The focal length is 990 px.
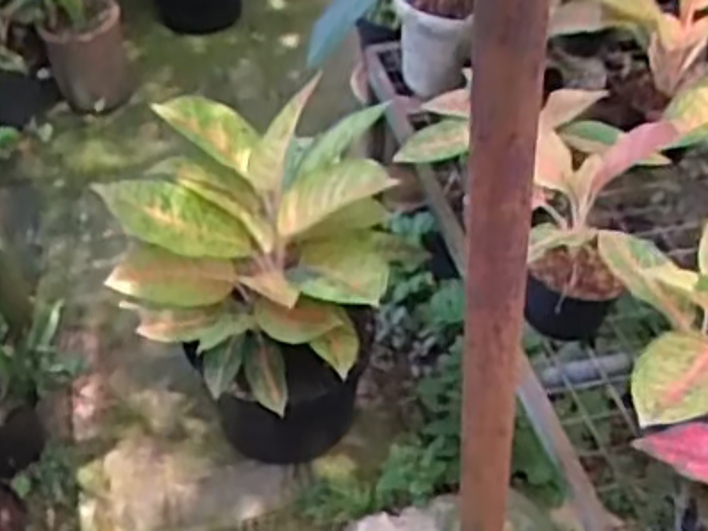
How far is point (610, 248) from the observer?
1134mm

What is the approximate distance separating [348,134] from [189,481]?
0.675 m

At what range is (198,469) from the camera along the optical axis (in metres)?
1.782

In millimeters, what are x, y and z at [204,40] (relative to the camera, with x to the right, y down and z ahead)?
(-425, -640, 2815)

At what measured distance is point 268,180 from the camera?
1.604 meters

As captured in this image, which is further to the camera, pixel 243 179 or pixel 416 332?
pixel 416 332

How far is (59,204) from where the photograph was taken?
232.1 centimetres

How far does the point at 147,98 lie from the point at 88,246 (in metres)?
0.514

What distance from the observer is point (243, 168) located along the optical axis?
156.6cm

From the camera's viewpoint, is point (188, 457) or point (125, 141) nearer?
point (188, 457)

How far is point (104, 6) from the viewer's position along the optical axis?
2362 millimetres

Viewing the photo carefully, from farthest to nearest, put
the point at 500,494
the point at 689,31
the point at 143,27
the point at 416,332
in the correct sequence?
the point at 143,27 > the point at 416,332 > the point at 689,31 > the point at 500,494

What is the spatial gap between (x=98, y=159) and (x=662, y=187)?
1.346 meters

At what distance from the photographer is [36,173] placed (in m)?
2.313

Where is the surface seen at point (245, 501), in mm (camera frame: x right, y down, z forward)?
(-190, 412, 1730)

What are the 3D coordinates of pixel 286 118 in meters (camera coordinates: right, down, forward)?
(-0.101, -0.219, 1.475)

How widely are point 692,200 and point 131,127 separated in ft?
4.611

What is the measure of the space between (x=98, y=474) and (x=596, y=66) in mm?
1223

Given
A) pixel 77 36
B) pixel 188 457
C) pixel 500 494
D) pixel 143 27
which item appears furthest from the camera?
pixel 143 27

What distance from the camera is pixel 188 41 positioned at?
282.7 cm

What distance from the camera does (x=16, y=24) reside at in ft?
7.438

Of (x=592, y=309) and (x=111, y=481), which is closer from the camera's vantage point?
(x=592, y=309)

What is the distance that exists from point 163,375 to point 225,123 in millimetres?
641
